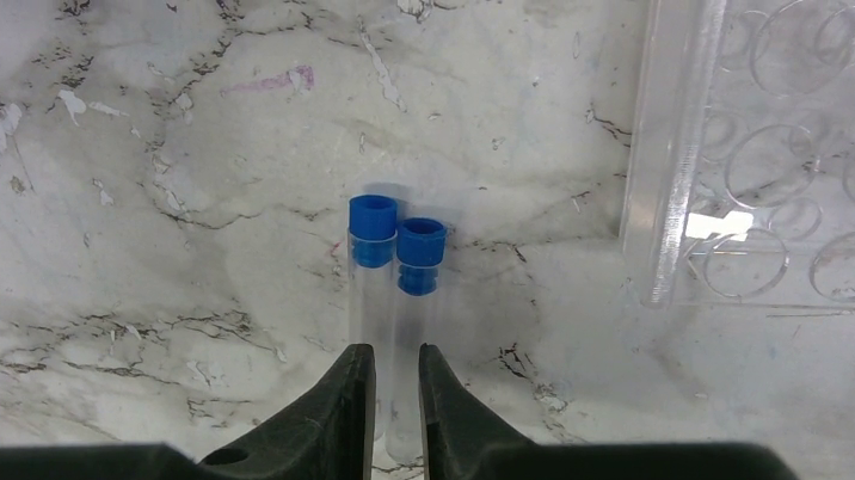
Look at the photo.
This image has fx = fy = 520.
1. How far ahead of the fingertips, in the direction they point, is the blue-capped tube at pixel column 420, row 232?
0.017 meters from the fingertips.
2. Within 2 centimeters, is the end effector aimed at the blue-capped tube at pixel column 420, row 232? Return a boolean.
False
